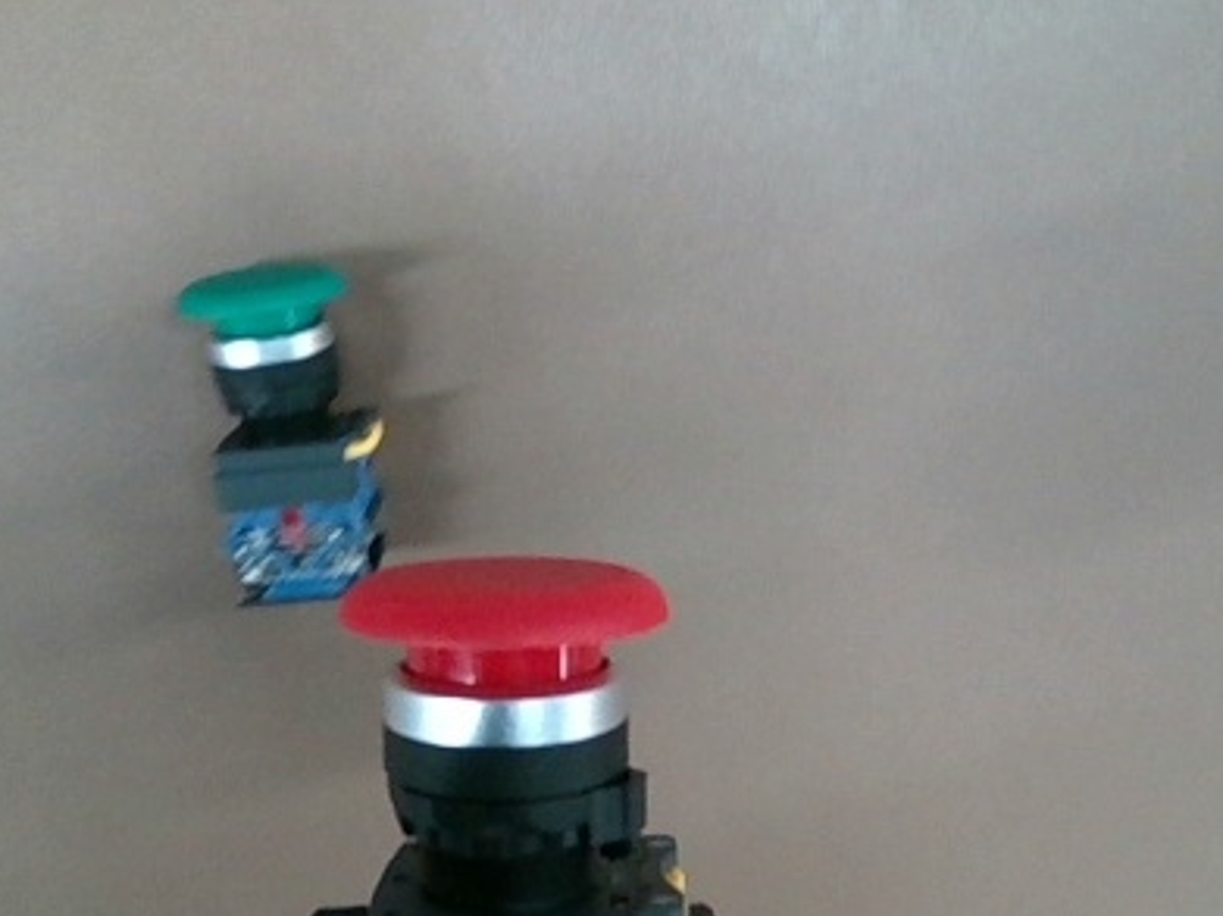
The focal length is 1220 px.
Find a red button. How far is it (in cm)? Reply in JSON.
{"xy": [514, 629], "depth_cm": 13.6}
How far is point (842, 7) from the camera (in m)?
0.28
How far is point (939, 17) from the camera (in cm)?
28.2
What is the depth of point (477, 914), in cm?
13.9
